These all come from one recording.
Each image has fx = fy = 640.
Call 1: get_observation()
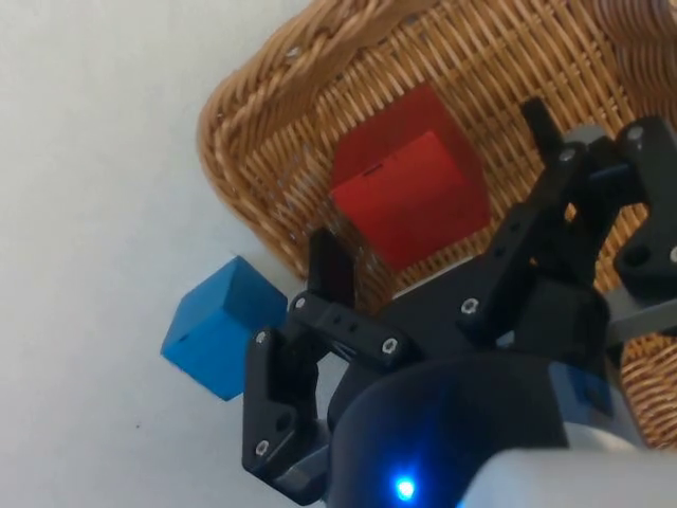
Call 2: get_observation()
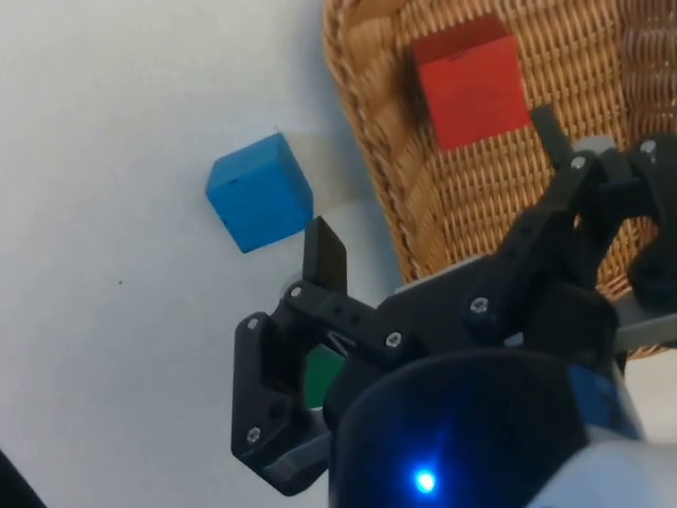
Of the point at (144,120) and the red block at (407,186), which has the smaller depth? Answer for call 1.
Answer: red block at (407,186)
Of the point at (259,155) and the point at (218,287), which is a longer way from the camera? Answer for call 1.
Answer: point at (218,287)
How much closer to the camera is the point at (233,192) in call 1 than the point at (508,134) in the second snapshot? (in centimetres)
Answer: 13.2
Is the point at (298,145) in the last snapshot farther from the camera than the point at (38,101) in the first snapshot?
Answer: yes
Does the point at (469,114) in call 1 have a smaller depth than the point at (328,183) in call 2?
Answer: yes
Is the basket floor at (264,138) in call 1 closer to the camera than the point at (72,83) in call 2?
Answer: yes
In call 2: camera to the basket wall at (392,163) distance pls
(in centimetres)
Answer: 37.1
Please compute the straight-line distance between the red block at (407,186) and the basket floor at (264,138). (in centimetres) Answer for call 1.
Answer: 7.0
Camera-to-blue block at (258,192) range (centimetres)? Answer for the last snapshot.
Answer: 38.7
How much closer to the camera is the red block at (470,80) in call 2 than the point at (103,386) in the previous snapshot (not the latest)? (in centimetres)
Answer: 9.9
